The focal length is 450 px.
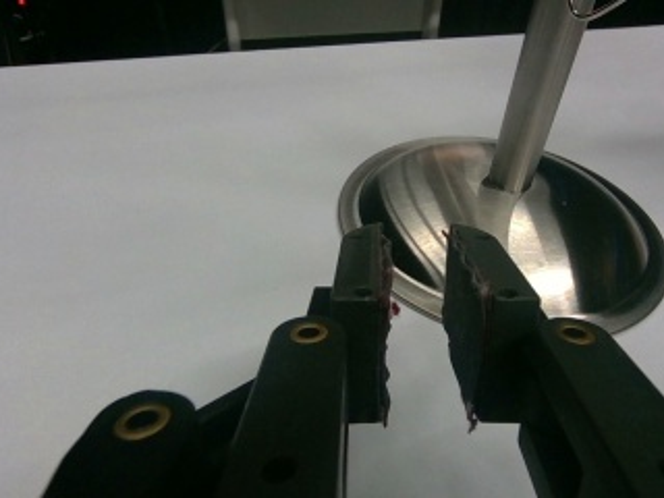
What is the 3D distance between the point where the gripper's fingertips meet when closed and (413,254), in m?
0.069

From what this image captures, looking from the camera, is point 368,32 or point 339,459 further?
point 368,32

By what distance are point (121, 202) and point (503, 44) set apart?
0.361 metres

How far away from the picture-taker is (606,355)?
0.207 ft

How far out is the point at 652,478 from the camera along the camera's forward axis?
0.142ft

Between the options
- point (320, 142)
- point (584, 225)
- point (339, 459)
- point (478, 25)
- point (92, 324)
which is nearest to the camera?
point (339, 459)

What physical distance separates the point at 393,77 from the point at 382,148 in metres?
0.110

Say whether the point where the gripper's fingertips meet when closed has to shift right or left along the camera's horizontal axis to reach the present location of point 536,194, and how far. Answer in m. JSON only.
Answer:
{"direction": "right", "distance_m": 0.075}

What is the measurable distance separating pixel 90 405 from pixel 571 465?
5.13 inches

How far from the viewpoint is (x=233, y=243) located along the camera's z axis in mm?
191

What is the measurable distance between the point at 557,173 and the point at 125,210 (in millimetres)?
205

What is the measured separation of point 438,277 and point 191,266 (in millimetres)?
96

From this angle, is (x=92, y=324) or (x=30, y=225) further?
(x=30, y=225)

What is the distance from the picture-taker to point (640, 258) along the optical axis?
0.178 meters

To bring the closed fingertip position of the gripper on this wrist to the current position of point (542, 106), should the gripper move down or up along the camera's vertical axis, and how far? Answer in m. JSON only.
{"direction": "up", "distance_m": 0.056}

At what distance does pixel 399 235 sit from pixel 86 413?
0.123 m

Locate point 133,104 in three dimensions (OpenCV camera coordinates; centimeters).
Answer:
(-12.2, -8.9, 29.0)

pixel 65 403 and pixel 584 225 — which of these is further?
pixel 584 225

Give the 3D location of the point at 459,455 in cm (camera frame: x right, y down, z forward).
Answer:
(3.6, 5.8, 12.3)

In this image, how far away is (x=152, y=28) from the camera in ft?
4.689

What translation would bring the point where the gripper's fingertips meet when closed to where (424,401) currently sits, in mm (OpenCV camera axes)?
(8, 45, 25)

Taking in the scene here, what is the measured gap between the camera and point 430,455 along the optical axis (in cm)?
12.3

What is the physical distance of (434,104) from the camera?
299 millimetres

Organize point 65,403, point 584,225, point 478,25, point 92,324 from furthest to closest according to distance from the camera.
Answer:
1. point 478,25
2. point 584,225
3. point 92,324
4. point 65,403

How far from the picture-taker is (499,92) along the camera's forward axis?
32.1 centimetres

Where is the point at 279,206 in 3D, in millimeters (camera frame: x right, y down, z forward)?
(-24, -20, 211)

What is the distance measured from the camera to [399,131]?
268 mm
